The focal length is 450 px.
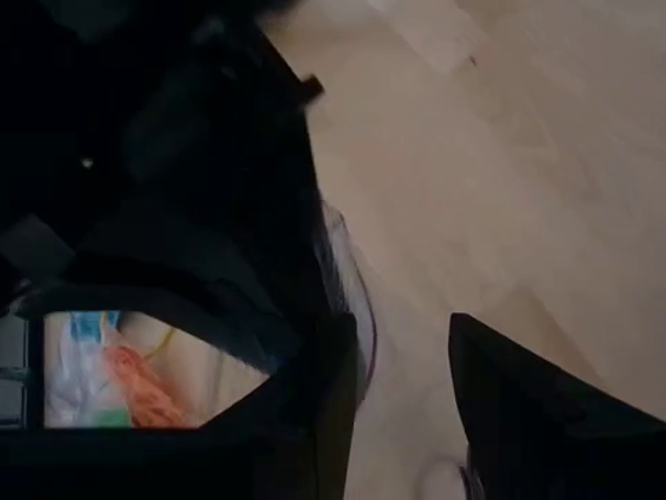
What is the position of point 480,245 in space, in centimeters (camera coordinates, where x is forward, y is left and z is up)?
(26.0, -8.8, 0.3)

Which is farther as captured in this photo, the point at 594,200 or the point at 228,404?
the point at 228,404

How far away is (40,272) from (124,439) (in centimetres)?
7.9

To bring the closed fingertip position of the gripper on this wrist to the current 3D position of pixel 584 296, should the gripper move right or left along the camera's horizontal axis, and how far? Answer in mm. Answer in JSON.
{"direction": "right", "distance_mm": 108}

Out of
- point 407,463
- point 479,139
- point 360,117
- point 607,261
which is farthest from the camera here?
point 360,117

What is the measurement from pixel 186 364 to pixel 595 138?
14.53 inches

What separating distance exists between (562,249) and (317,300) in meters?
0.173

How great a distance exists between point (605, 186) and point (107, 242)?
0.228 m

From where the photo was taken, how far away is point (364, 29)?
15.10 inches

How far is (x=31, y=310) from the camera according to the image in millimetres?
104

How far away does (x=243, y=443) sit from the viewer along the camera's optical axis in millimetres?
35

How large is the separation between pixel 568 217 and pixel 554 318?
0.055 meters

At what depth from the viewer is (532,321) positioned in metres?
0.229

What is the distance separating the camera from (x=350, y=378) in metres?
0.085

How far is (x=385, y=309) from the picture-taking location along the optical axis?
0.957 feet

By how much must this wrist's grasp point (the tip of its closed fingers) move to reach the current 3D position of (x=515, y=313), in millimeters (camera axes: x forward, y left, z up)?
(127, -80, -14)

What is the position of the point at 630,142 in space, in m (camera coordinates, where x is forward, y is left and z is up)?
(0.220, -0.154, 0.056)

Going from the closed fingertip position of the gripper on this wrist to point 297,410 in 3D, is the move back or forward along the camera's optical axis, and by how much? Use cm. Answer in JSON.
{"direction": "back", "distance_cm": 4.6}

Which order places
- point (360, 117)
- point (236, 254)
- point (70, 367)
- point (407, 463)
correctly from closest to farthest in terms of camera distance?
point (236, 254) → point (407, 463) → point (360, 117) → point (70, 367)

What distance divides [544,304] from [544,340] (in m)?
0.019

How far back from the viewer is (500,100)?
277mm

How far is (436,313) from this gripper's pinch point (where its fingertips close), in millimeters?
165

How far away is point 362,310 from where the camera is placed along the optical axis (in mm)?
304

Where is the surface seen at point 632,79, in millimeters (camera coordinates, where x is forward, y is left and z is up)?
(227, -160, 91)

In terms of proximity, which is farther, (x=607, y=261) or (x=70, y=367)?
(x=70, y=367)

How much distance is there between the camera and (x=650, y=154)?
0.212 metres

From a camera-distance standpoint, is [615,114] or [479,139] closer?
[615,114]
